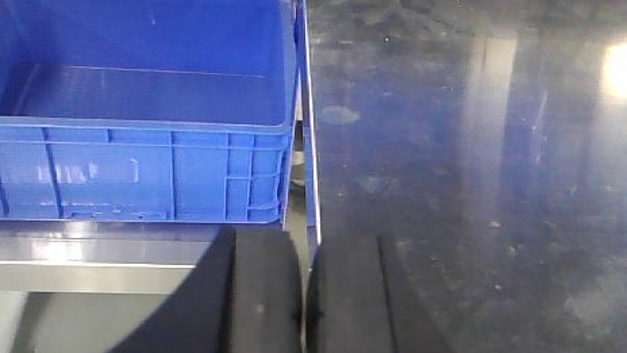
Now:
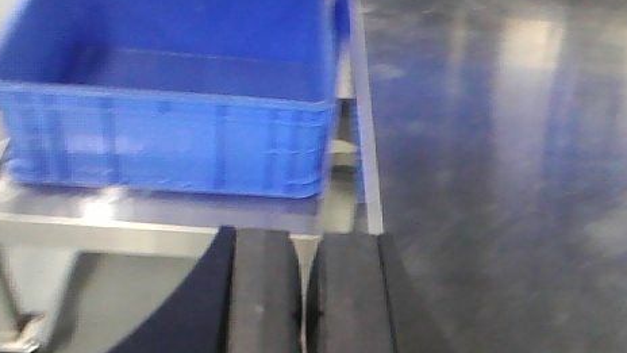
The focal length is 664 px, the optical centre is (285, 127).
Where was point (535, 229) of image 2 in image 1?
[512, 303]
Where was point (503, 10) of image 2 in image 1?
[469, 33]
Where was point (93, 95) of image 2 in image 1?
[35, 125]
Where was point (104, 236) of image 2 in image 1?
[53, 273]
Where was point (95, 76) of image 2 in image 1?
[39, 98]
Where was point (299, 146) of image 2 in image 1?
[259, 171]
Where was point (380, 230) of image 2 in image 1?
hidden
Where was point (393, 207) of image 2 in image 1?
hidden
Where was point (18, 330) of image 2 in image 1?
out of view
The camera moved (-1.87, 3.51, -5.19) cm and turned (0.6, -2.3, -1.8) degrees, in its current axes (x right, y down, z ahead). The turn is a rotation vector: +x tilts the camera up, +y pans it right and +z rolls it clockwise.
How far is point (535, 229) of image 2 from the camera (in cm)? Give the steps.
Same point in image 1: (512, 303)
Lens distortion: small
Without the rotation = (512, 303) rotated by (-0.6, 2.3, 1.8) degrees = (537, 321)
Parallax in y = 321 - 229 = 92 px
Pixels from centre = 321 - 127 = 194 px
Depth = (focal length · move down - pixels from centre · move ahead) / parallax = (664 · 3.51 - 194 · (-5.19)) / 92 = (2330.64 - (-1006.86)) / 92 = 3337.5 / 92 = 36.3 cm
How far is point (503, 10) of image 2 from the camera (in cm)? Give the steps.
Same point in image 1: (469, 33)
Lens distortion: small
Without the rotation = (469, 33) rotated by (-0.6, 2.3, 1.8) degrees = (501, 45)
Parallax in y = 45 - 10 = 35 px
Pixels from centre = 45 - 127 = -82 px
Depth = (focal length · move down - pixels from centre · move ahead) / parallax = (664 · 3.51 - (-82) · (-5.19)) / 35 = (2330.64 - 425.58) / 35 = 1905.06 / 35 = 54.4 cm
